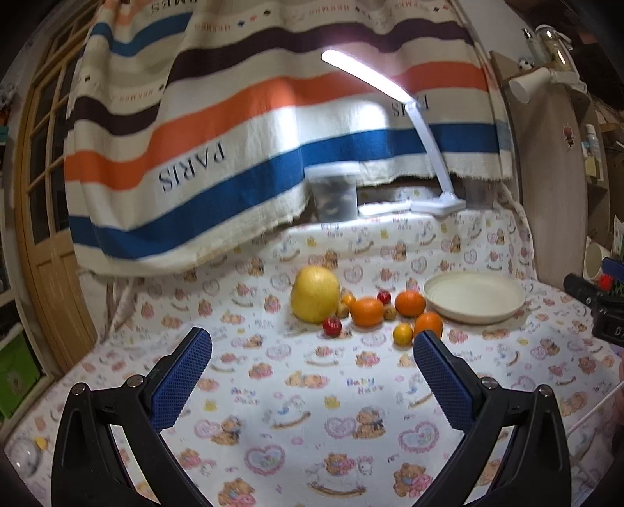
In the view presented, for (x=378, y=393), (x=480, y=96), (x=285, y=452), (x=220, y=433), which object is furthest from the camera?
(x=480, y=96)

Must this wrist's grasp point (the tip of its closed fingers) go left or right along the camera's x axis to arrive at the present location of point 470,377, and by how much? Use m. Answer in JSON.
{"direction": "right", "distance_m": 0.056}

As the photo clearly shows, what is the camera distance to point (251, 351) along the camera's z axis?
1.020 feet

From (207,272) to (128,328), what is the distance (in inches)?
8.94

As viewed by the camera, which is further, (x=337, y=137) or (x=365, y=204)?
(x=365, y=204)

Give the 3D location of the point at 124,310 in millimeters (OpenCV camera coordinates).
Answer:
(-391, 106, 386)

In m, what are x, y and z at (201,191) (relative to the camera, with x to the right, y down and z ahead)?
(-0.178, -0.112, 0.352)

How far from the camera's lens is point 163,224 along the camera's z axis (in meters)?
0.34

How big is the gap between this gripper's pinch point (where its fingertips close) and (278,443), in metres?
0.13

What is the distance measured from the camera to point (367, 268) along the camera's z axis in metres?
0.42

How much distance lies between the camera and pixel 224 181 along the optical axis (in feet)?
1.17

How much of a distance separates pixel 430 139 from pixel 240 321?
50.2 cm

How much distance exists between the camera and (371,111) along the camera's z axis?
0.40 metres

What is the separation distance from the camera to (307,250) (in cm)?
41.7

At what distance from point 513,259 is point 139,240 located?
75.5 centimetres

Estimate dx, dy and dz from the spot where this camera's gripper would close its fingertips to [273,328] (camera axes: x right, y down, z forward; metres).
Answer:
(-0.059, 0.075, 0.242)

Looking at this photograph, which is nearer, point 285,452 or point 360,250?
point 285,452

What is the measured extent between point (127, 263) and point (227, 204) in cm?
21.2

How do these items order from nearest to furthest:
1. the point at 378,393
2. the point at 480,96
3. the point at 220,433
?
1. the point at 220,433
2. the point at 378,393
3. the point at 480,96

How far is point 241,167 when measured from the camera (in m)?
0.36

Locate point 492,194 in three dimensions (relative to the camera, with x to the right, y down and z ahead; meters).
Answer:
(0.420, -0.152, 0.422)

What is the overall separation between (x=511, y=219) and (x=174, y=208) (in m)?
0.71

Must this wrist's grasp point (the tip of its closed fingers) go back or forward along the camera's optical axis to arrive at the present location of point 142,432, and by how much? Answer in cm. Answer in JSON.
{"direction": "back", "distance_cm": 9.1}

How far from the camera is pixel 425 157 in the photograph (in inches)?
17.78

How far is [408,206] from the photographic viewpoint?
46.5 cm

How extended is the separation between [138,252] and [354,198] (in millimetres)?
398
